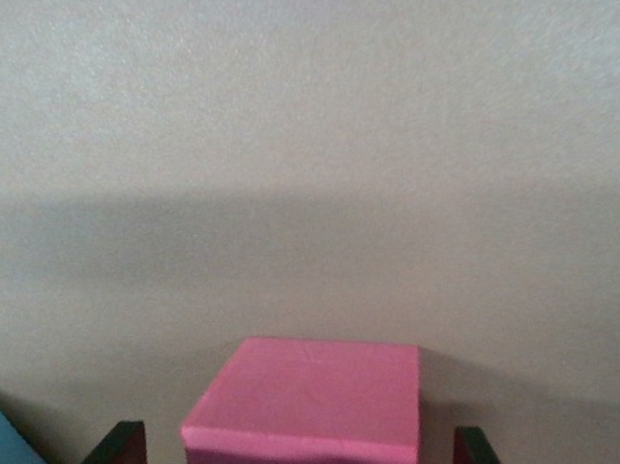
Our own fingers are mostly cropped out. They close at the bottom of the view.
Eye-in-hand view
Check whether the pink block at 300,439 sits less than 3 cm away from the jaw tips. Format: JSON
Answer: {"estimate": false}
